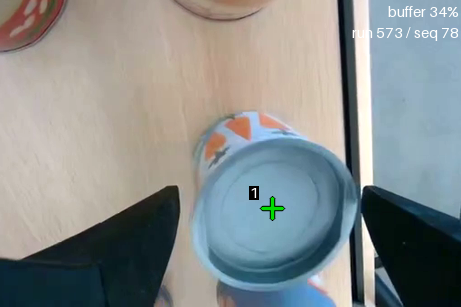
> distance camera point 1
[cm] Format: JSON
{"value_cm": 12.3}
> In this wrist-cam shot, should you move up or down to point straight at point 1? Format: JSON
{"value": "down"}
